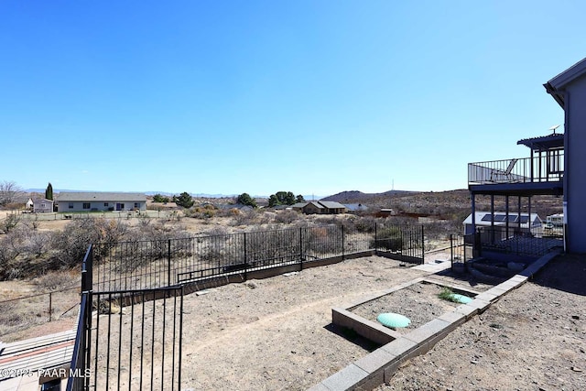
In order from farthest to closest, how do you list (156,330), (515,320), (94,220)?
(94,220) > (156,330) > (515,320)

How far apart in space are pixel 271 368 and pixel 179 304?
13.8ft

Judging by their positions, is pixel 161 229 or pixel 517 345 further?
pixel 161 229

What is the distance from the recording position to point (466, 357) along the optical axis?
3711 millimetres

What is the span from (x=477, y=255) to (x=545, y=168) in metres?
4.50

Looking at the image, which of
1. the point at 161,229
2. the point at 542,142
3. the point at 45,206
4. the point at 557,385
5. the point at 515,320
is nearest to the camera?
the point at 557,385

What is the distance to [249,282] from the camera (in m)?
9.09

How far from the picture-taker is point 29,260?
11.3 metres

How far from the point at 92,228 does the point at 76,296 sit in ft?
21.8

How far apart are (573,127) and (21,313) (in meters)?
17.8

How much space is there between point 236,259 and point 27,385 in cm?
787

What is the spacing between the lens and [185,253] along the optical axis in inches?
510

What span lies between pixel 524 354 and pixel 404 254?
10.3 meters

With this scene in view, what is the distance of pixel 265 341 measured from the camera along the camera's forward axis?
5250 mm

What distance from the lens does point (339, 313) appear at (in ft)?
18.6

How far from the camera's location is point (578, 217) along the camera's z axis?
30.6 feet

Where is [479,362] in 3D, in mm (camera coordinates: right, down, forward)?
(2466, 2205, 3590)

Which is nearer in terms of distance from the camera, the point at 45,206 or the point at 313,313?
the point at 313,313

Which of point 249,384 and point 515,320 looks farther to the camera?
point 515,320

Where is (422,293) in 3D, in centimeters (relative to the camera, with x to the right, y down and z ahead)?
(337, 255, 705)

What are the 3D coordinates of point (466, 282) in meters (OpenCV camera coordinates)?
(5.59, 2.80, 8.73)

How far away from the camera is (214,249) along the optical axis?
44.0 feet

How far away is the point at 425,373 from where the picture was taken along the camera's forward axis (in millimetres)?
3438
